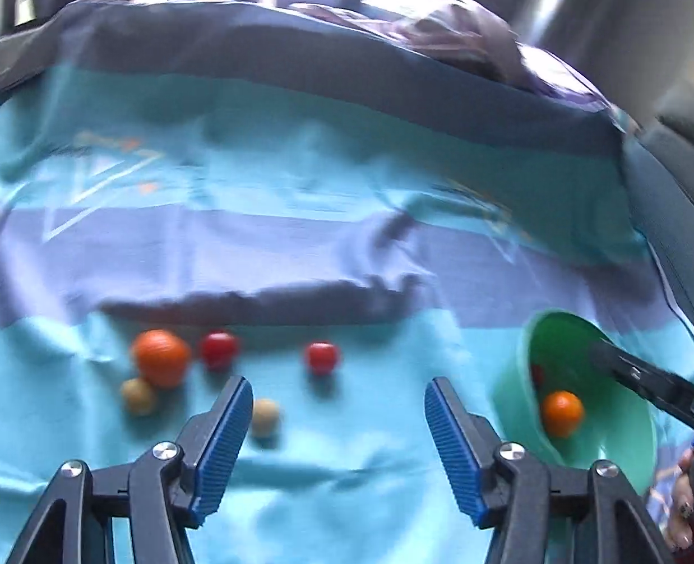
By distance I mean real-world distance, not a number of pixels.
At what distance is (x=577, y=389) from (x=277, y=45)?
62.5cm

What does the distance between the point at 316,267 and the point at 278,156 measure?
0.682ft

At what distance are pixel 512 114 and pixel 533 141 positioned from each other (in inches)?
3.00

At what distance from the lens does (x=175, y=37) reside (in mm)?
373

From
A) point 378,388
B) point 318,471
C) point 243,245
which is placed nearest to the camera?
point 318,471

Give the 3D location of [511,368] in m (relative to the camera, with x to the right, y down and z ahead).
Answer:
(0.135, 0.069, 0.252)

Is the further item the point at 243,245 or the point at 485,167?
the point at 485,167

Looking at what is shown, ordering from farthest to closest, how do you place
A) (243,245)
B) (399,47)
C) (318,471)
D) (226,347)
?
(399,47)
(243,245)
(226,347)
(318,471)

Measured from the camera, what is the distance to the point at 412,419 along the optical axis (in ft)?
0.845

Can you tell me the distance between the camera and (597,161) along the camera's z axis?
57.2cm

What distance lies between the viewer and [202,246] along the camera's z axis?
29.9cm

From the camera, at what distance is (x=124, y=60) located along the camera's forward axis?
351 mm

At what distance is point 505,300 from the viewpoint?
1.310 feet

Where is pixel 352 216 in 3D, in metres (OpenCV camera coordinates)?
(0.006, -0.079, 0.410)

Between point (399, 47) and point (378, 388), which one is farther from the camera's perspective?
point (399, 47)

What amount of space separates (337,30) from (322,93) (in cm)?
12.7

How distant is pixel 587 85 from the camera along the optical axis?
548mm

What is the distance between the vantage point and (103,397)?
0.174 m

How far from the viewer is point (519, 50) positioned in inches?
18.86

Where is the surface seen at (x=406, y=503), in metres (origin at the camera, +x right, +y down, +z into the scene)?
(0.043, 0.158, 0.207)

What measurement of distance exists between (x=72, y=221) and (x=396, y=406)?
37.0 centimetres

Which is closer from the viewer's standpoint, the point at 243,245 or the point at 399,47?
the point at 243,245

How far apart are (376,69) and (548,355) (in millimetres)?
506
